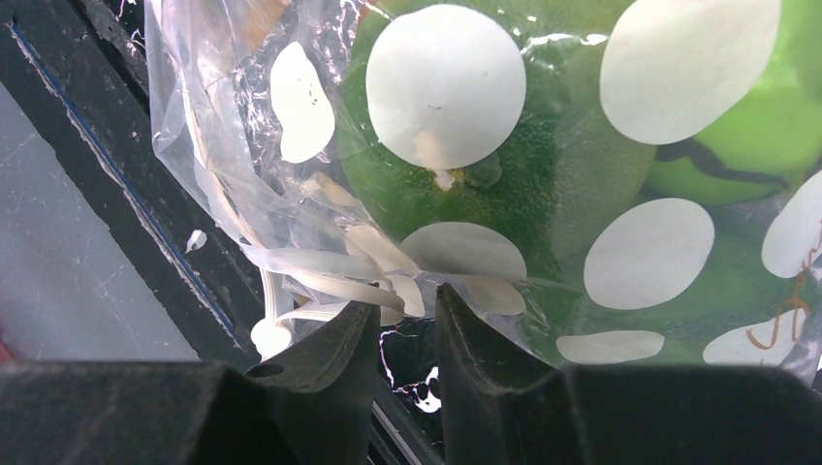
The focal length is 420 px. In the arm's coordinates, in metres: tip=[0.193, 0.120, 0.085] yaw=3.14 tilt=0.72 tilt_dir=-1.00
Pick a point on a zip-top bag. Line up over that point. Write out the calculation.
Zip-top bag: at (447, 87)
Spot straight below the gripper: (472, 234)
Offset right in the image ≈ 0.033 m, ignoring height (the point only appears left of the landing spot because of the viewpoint)
Offset up in the image ≈ 0.065 m
Image right, in the arm's axes = (cos(yaw), sin(yaw)) = (cos(3.14), sin(3.14)) = (-1.000, 0.002)
Image up, in the arm's axes = (-sin(yaw), cos(yaw)) = (-0.002, -1.000)
Move = offset right × image right + offset up × image up = 0.033 × (-1.000, 0.002) + 0.065 × (-0.002, -1.000) = (-0.033, -0.065) m
Target = tip + move = (0.193, 0.120) + (-0.033, -0.065) = (0.160, 0.055) m
Length of the move = √((-0.033)² + (-0.065)²) = 0.073 m
Lined up already (within 0.02 m)? 0.073 ≥ 0.02, so no
